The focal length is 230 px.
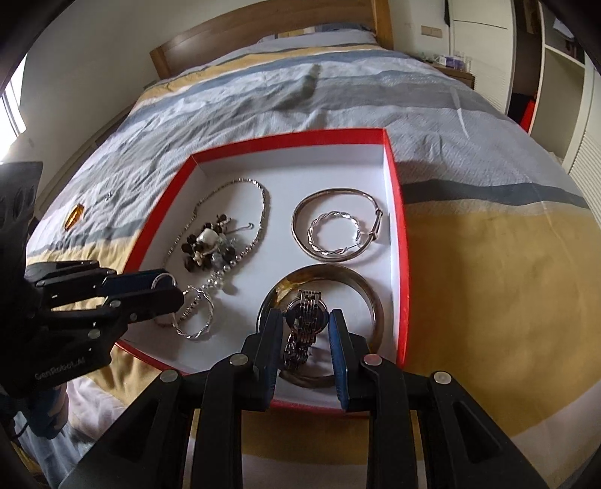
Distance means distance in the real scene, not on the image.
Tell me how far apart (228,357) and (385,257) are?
114 millimetres

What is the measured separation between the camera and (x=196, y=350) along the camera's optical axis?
14.1 centimetres

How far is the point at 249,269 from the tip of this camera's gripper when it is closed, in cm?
6.3

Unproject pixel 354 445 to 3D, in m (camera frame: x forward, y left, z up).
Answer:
(0.086, -0.024, -0.095)

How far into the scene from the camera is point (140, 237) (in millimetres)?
165

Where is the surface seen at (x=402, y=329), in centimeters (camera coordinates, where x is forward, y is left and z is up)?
(9.5, -4.4, -3.3)

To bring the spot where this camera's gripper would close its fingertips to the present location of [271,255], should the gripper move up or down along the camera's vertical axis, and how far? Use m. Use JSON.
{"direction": "up", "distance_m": 0.037}

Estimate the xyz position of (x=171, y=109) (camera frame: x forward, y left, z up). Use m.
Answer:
(0.637, 0.512, 0.558)

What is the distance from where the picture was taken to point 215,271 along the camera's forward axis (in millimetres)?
171

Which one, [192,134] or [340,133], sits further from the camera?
[192,134]

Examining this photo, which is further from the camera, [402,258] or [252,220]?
[252,220]

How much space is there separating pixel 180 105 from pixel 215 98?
0.226m

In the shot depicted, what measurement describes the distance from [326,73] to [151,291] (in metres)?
0.613

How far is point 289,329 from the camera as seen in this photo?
122 mm

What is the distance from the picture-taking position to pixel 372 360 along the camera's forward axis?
0.077 metres

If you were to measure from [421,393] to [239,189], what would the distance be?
22.1 cm

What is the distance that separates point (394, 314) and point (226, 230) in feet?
0.490

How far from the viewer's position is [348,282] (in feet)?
0.473

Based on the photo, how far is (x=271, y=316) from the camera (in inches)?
4.37

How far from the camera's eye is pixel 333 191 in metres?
0.188

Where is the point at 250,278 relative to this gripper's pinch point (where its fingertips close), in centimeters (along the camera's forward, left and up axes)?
(3.4, 4.1, 2.1)

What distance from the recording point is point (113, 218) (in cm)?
26.3

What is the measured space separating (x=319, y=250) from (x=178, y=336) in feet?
0.411

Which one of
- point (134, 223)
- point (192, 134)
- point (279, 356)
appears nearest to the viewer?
point (279, 356)

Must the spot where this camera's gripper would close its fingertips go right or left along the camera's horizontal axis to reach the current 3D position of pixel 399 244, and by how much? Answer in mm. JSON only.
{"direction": "right", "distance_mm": 50}

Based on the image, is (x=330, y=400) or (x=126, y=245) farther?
(x=126, y=245)

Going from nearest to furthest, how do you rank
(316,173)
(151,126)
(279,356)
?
(279,356)
(316,173)
(151,126)
